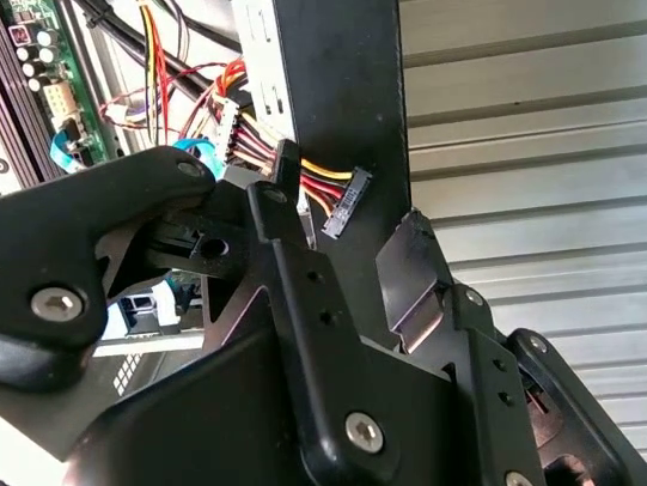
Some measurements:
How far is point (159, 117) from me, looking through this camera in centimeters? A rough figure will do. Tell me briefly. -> 25 centimetres, roughly.
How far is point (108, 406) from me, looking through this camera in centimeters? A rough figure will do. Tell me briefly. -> 7 centimetres, roughly.
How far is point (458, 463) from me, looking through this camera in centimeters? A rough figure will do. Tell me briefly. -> 8 centimetres, roughly.
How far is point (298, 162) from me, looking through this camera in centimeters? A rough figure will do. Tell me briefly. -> 14 centimetres, roughly.
